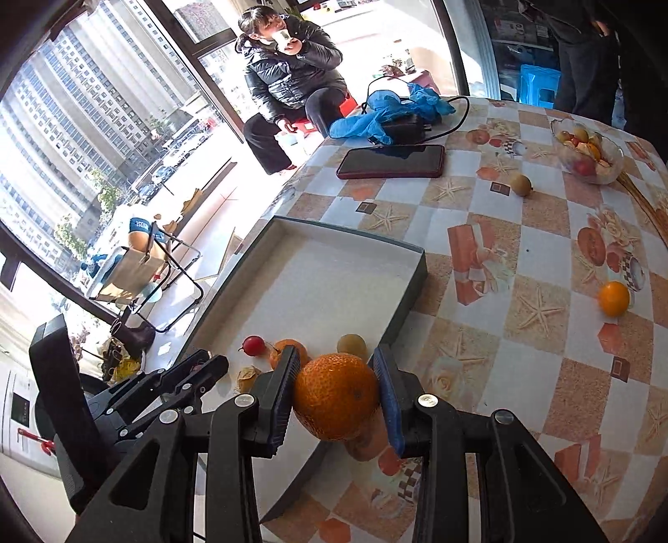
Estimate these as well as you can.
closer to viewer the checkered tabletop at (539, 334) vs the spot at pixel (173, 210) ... the checkered tabletop at (539, 334)
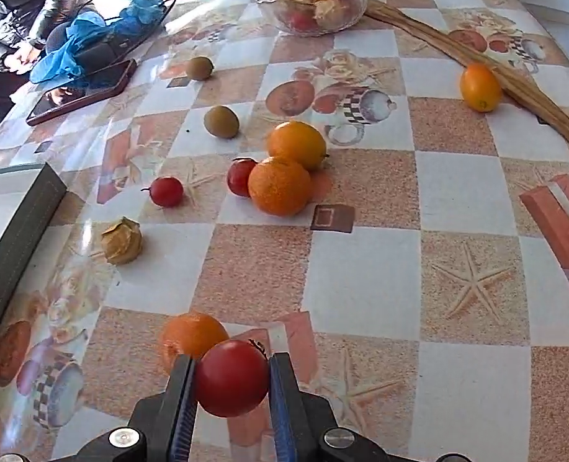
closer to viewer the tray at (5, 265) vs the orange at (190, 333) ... the orange
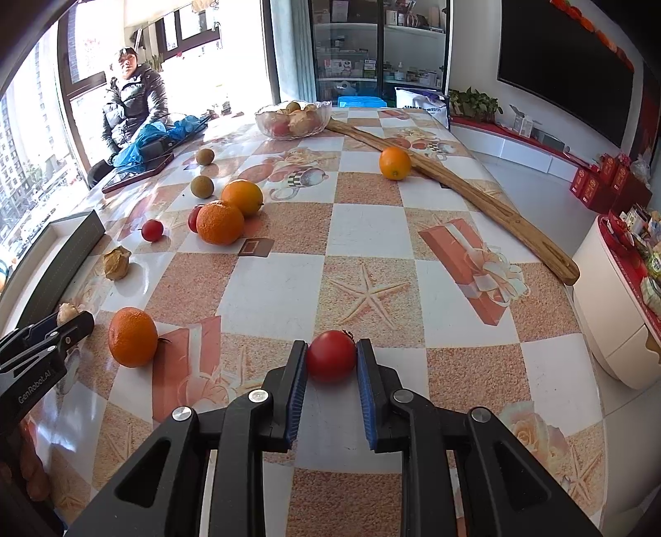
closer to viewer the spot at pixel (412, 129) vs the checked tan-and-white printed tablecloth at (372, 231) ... the checked tan-and-white printed tablecloth at (372, 231)
